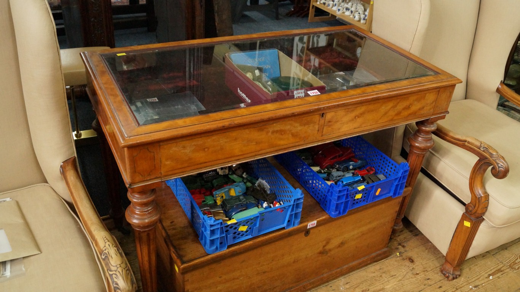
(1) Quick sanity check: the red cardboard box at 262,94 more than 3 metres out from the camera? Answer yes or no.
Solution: no
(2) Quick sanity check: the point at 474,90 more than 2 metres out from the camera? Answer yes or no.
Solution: yes
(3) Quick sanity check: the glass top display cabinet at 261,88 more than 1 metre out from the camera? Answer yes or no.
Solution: yes
